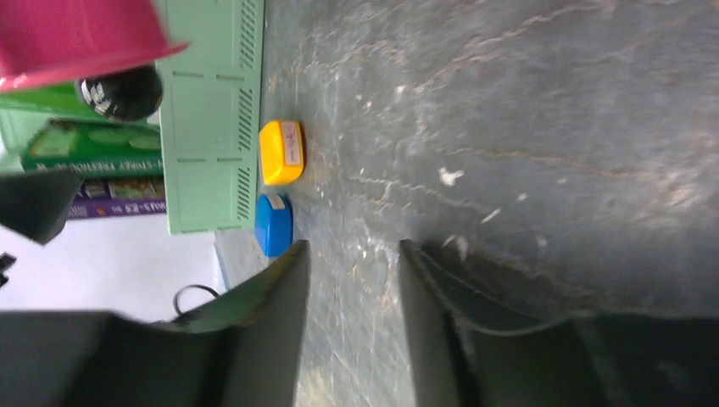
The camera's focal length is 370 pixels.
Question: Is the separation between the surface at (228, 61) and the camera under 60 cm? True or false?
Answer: True.

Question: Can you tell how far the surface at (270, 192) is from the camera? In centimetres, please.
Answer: About 34.5 cm.

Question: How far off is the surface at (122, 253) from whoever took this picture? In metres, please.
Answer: About 0.686 m.

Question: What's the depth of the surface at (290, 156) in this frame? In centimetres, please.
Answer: About 24.8 cm.

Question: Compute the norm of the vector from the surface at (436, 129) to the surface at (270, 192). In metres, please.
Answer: About 0.238 m.

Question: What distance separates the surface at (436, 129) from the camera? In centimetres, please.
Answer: About 13.5 cm.

